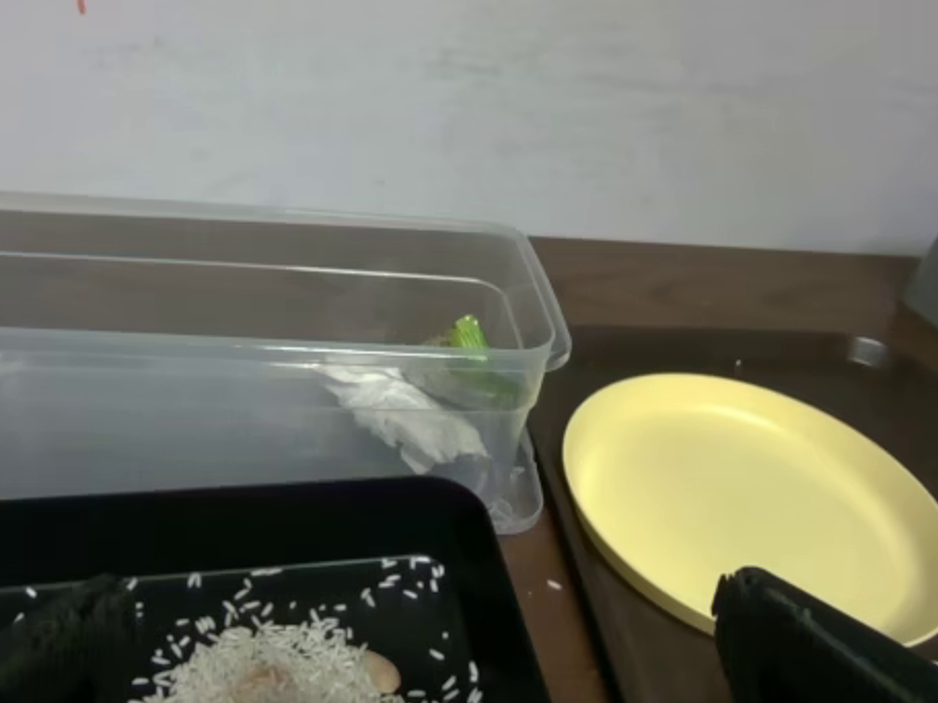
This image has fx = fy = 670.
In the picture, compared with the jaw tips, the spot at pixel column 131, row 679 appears lower.
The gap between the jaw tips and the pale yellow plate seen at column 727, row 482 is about 303 millimeters.
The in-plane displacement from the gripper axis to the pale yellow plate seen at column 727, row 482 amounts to 161 millimeters right and 135 millimeters down.
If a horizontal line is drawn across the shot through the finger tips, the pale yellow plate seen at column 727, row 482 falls above it.
